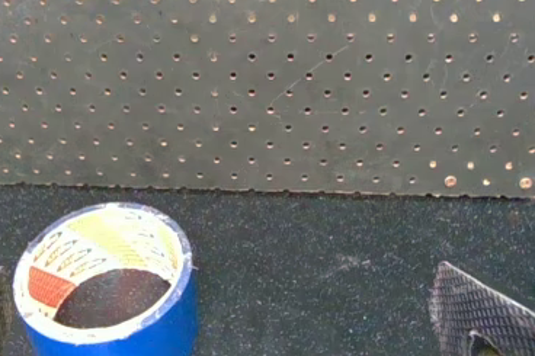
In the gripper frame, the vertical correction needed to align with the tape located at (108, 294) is 14.8 centimetres down.
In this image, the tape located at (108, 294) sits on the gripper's left.
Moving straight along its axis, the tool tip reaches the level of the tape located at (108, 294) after 12.6 centimetres.
